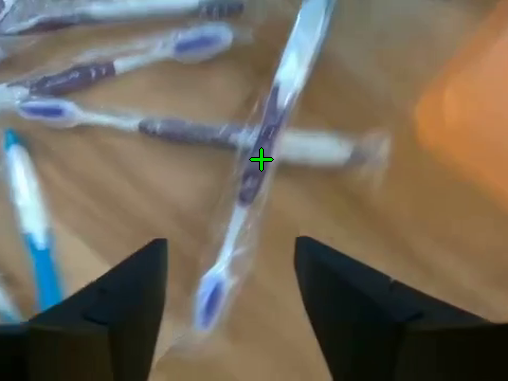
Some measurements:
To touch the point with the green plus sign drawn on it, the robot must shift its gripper 0.7 inches to the right, 0.3 inches up and 3.0 inches forward.
